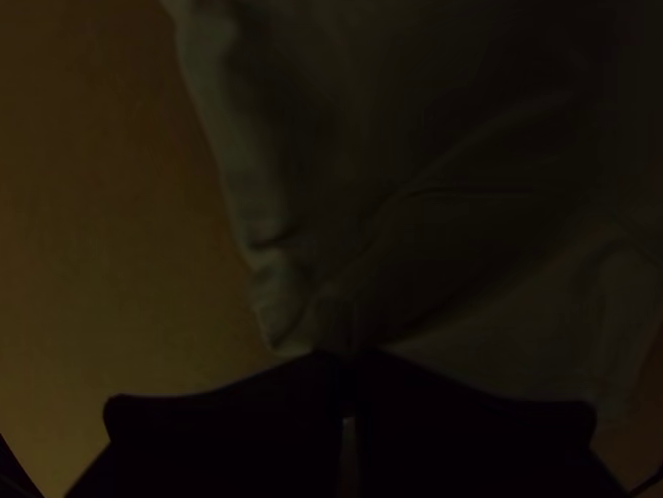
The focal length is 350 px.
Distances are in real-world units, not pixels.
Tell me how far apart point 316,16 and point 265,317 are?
0.358 ft

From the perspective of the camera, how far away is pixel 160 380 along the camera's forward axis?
0.143 meters

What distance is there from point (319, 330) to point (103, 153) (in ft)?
0.393

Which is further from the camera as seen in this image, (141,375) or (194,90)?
(141,375)

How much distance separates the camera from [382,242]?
115mm

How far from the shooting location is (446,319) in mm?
121

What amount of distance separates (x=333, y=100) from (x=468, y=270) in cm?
7.4

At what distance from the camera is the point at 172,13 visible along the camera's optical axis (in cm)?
11.3

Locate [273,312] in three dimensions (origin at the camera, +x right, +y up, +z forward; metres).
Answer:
(-0.020, -0.022, 0.121)

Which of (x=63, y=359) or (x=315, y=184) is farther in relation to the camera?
(x=63, y=359)

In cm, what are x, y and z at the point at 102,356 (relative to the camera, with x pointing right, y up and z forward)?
(-11.6, -5.3, 14.3)

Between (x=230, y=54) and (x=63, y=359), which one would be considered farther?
(x=63, y=359)

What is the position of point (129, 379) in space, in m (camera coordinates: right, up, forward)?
(-0.101, -0.064, 0.144)

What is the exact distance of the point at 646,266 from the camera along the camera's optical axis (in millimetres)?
113

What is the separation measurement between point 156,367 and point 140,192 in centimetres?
7.9

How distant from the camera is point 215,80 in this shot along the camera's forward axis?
105 mm

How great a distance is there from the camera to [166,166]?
0.126 metres

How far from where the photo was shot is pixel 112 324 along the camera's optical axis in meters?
0.139

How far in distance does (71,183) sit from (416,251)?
0.507ft

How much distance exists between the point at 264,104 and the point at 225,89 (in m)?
0.015

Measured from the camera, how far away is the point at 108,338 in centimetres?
14.1
